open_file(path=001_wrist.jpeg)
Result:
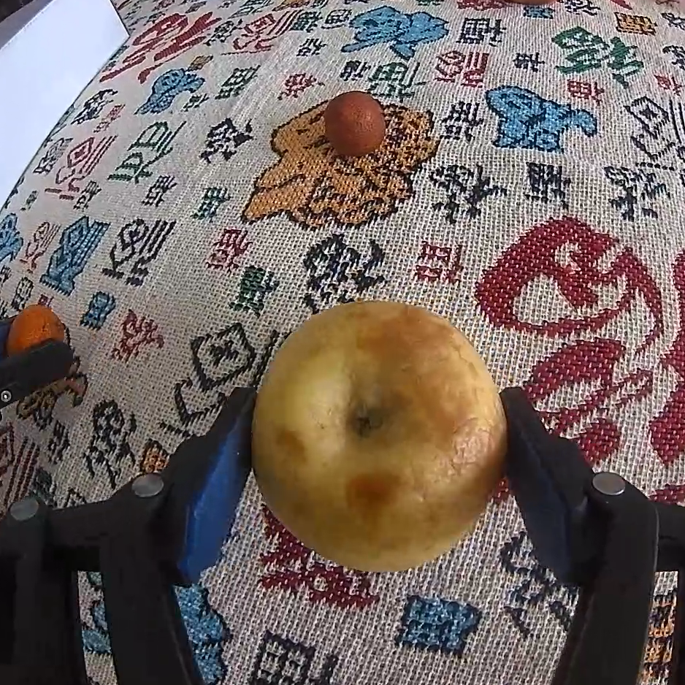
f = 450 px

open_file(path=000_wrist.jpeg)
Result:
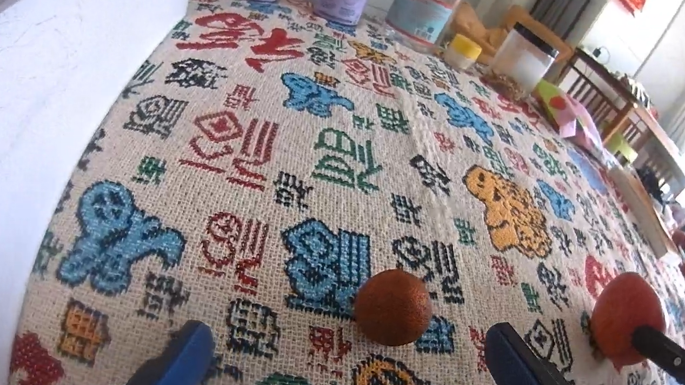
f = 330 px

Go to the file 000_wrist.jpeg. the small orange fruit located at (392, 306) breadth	3 centimetres
